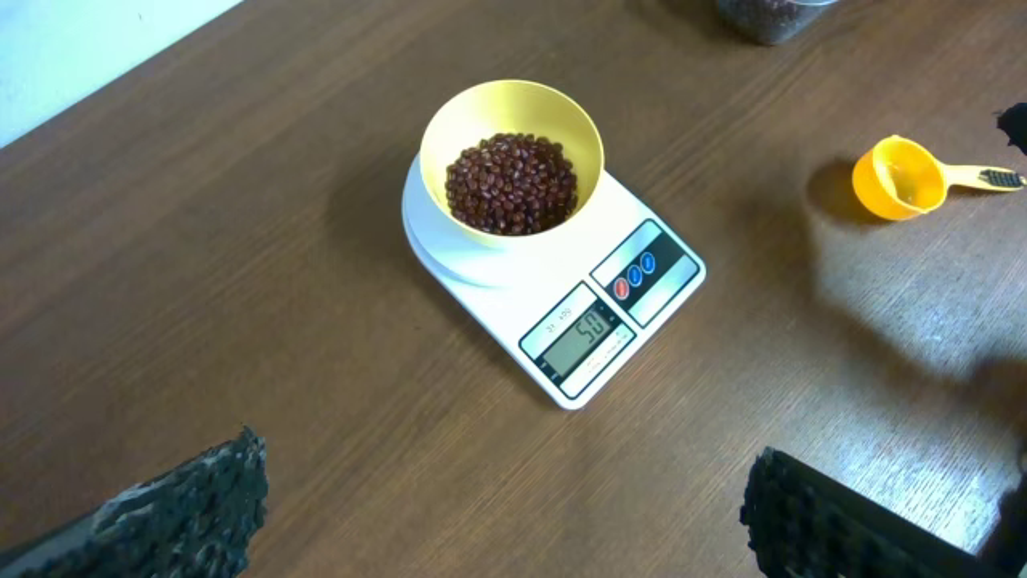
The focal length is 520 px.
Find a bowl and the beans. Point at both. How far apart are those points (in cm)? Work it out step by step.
Bowl: at (445, 132), depth ~ 36.2 cm
Beans: at (512, 182), depth ~ 37.1 cm
Offset in the image plane ~ 5.7 cm
Depth offset = 37.1 - 36.2 = 0.9 cm
Distance = sqrt(offset in the image plane**2 + depth offset**2) = sqrt(5.7**2 + 0.9**2) = 5.8 cm
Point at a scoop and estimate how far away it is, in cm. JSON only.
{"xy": [896, 177], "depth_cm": 41.8}
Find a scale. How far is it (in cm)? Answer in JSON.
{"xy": [661, 289], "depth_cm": 38.2}
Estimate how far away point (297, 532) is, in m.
0.342
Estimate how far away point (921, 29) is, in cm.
49.2
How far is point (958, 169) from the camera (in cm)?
42.1
